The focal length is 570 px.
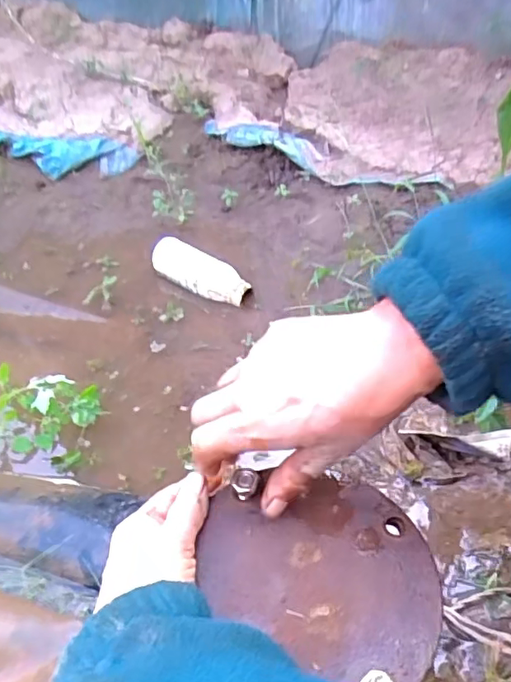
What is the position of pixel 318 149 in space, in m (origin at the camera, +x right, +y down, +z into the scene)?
(0.142, -0.427, 1.325)

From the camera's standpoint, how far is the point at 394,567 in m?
0.31

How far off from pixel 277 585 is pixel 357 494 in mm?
75

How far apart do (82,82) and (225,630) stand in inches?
62.96

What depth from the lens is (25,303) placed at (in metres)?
1.02

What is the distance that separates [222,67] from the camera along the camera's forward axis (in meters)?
1.57

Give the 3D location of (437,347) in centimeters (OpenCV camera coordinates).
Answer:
(8.2, 0.4, 25.6)

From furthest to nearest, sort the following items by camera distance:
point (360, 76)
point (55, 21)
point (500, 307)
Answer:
point (55, 21) → point (360, 76) → point (500, 307)

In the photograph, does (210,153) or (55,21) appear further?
(55,21)

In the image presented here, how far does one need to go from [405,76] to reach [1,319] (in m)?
1.14

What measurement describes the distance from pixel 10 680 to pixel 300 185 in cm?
101.7

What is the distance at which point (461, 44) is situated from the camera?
1523mm

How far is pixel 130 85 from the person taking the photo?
153.7cm

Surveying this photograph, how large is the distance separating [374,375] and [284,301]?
2.312ft

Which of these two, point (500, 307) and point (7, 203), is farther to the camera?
point (7, 203)

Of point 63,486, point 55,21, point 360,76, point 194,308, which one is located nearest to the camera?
point 63,486

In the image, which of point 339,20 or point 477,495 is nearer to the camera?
point 477,495

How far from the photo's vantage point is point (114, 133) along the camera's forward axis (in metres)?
1.41

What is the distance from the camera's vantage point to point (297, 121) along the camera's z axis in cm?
138.4

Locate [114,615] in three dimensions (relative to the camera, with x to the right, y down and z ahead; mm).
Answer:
(-61, 118, 234)

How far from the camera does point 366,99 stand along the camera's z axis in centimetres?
138.9

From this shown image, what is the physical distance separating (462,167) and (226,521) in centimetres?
104.6

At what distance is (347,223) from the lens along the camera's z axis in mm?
1096
